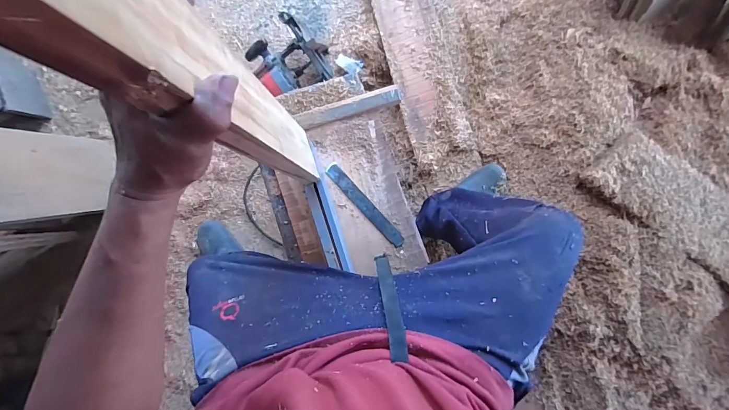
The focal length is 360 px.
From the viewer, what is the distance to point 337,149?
725 mm

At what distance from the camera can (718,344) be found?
0.907 m

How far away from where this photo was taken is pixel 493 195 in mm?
804

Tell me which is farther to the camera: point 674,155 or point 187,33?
point 674,155

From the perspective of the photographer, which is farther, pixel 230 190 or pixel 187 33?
pixel 230 190

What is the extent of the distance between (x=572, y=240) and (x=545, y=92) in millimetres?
586

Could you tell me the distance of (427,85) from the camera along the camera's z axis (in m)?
1.101

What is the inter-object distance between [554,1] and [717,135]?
55.9cm

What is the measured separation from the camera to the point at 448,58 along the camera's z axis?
43.14 inches

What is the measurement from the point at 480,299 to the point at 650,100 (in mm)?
843

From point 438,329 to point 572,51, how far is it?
88.9cm

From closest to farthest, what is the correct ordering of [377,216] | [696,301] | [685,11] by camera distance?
[377,216]
[696,301]
[685,11]

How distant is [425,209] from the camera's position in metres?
0.989

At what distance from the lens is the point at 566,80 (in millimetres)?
966

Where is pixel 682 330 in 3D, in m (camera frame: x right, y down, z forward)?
(0.778, 0.308, 0.877)

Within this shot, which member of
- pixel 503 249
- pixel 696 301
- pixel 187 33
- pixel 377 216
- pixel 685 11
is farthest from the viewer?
pixel 685 11

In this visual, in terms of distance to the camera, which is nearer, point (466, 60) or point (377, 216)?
point (377, 216)

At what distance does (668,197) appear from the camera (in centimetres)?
84.5

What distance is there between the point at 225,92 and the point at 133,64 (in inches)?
2.28

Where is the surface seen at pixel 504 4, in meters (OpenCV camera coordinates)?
(0.451, -0.644, 1.153)

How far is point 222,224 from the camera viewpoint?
47.57 inches

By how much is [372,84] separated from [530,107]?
0.506 m

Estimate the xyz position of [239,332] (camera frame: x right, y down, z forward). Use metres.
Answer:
(-0.197, 0.201, 0.564)
